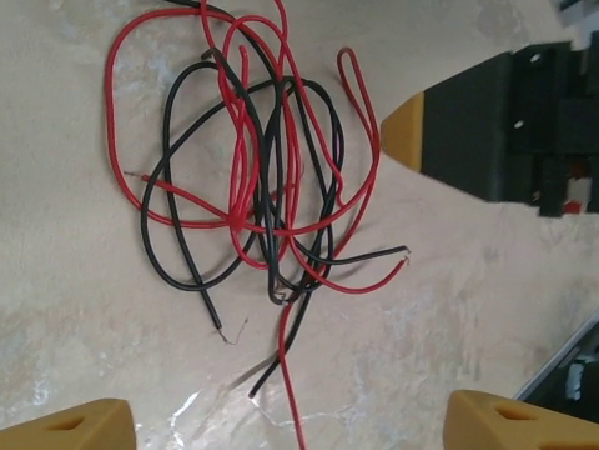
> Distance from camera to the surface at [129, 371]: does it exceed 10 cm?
yes
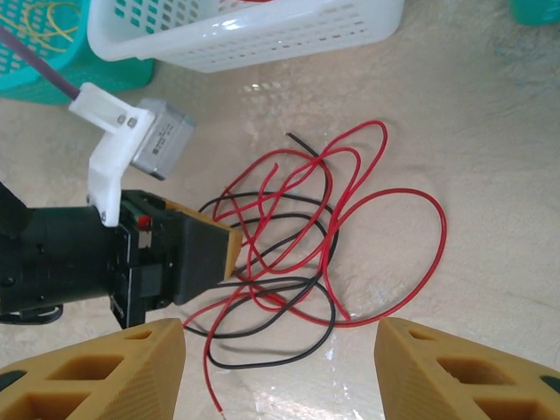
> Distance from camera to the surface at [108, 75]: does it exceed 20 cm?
yes
